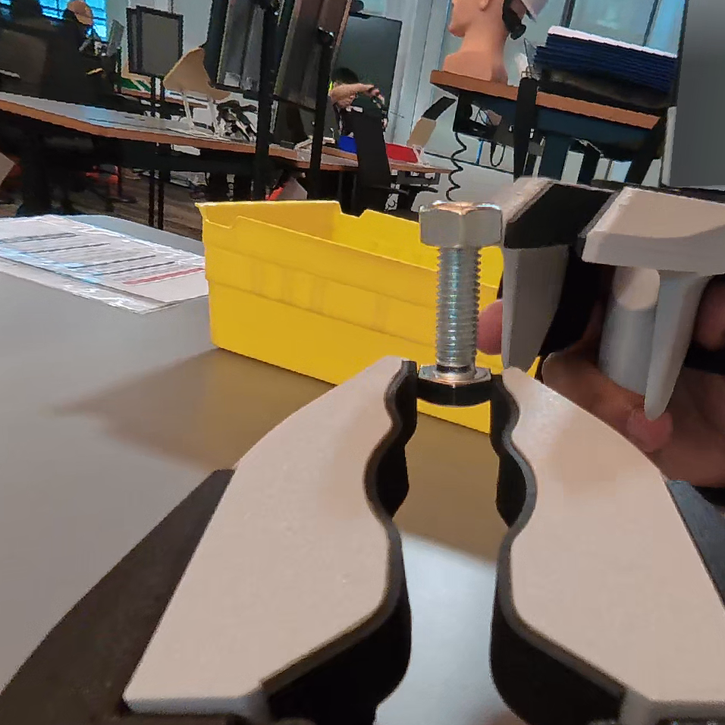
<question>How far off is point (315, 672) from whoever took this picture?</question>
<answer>6.5 centimeters</answer>
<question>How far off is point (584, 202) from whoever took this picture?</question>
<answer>15.8 centimeters</answer>
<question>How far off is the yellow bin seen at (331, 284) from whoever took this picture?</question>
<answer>42.1 centimeters</answer>
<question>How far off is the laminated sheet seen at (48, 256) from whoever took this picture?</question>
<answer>65.8 centimeters</answer>
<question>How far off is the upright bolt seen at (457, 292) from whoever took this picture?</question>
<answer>12.7 centimeters</answer>
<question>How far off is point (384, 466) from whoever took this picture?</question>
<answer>9.8 centimeters</answer>
